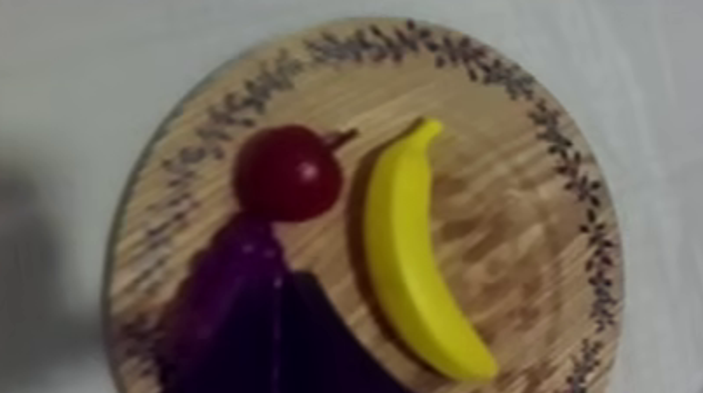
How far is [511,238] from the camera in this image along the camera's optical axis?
0.420m

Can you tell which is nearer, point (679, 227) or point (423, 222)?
point (423, 222)

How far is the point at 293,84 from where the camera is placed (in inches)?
15.13

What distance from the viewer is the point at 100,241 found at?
1.124 feet

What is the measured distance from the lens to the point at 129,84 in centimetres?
36.0

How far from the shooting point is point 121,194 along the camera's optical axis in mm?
350

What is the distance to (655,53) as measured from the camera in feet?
1.625

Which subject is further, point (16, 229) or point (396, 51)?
point (396, 51)

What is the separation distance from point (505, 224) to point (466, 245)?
0.030 meters

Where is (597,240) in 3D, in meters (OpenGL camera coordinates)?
(0.166, -0.030, -0.432)

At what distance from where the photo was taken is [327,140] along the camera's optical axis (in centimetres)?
39.0

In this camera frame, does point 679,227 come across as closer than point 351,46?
No

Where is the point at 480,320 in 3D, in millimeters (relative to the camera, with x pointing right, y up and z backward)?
(80, -76, -407)

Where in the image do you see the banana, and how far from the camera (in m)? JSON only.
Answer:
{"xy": [414, 257], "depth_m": 0.362}

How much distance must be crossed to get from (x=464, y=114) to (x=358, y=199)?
0.294 ft

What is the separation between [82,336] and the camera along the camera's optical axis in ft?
1.089

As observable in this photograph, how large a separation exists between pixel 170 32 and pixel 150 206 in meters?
0.103

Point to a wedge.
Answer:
(232, 266)

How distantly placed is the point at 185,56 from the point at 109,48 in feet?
0.147
